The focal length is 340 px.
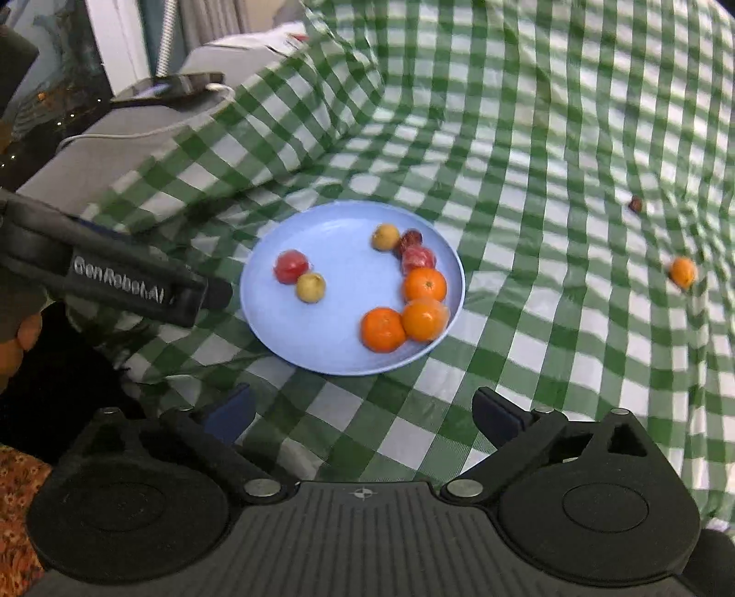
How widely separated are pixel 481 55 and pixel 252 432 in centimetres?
63.7

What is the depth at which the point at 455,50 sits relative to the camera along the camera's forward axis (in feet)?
1.51

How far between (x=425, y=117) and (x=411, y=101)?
43 millimetres

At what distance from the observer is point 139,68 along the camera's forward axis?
0.67 m

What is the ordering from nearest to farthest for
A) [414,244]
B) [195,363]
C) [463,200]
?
[195,363], [414,244], [463,200]

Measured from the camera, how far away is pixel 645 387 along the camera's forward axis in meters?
0.23

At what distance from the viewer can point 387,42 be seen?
490mm

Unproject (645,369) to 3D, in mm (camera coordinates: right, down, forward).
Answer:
(270, 61, 245)

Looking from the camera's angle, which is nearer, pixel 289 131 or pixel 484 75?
pixel 289 131

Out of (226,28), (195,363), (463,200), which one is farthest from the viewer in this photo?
(226,28)

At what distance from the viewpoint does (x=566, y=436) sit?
2.94 inches

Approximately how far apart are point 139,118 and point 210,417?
1.198 ft

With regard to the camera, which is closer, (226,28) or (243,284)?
(243,284)

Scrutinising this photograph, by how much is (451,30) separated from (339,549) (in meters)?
0.67

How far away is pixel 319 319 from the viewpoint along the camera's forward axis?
29.5 centimetres

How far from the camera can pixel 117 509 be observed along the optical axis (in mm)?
40

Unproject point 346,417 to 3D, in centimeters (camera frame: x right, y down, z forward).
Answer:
(-1.4, 8.3, 24.8)

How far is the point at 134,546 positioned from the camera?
0.110 ft

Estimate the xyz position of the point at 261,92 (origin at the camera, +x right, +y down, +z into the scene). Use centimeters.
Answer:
(-13.5, -27.9, 36.9)

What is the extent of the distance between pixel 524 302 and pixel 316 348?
196 mm

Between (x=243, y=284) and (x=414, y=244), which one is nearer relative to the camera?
(x=243, y=284)

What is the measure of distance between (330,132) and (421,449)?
441 millimetres

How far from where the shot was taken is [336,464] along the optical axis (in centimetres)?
22.5
